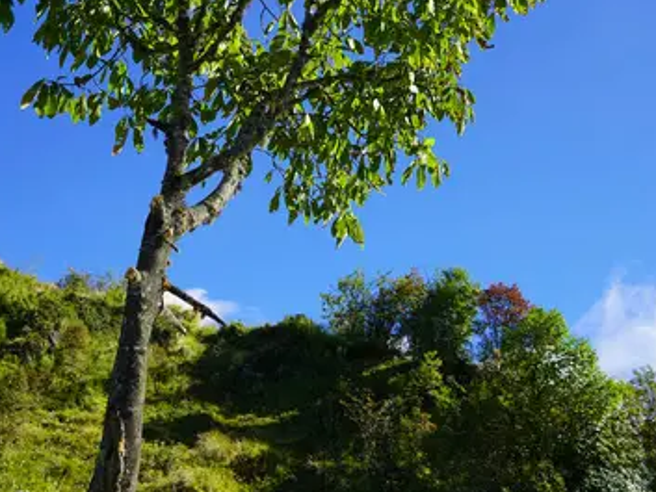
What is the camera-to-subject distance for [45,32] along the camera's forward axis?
371 centimetres

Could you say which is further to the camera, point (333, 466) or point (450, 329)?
point (450, 329)

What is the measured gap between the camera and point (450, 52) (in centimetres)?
471

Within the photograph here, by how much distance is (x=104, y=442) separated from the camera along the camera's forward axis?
349cm

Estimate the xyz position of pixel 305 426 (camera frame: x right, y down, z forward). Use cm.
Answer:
(-56, 435, 1696)

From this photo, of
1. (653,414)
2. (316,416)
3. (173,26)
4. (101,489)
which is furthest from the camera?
(316,416)

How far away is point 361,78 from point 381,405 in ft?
37.9

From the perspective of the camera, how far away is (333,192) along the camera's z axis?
5605 millimetres

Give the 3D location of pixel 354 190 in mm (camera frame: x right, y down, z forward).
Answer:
(207, -456, 5581)

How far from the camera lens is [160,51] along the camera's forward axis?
14.2 feet

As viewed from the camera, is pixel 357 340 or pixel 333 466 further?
pixel 357 340

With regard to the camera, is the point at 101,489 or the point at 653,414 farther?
the point at 653,414

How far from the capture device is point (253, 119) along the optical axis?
4.53 metres

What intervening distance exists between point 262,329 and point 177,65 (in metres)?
17.8

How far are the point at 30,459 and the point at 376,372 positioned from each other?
384 inches

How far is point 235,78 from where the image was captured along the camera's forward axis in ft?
16.0

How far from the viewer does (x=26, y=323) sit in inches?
705

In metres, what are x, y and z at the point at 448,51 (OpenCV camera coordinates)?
(0.81, -1.32, 4.64)

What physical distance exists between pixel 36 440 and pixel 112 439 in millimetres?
10905

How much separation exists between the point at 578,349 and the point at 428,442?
3.28m

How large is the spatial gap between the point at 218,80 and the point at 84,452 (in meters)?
10.4

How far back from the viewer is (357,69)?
456 centimetres

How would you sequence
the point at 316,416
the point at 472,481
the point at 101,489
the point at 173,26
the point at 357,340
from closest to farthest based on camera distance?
the point at 101,489
the point at 173,26
the point at 472,481
the point at 316,416
the point at 357,340
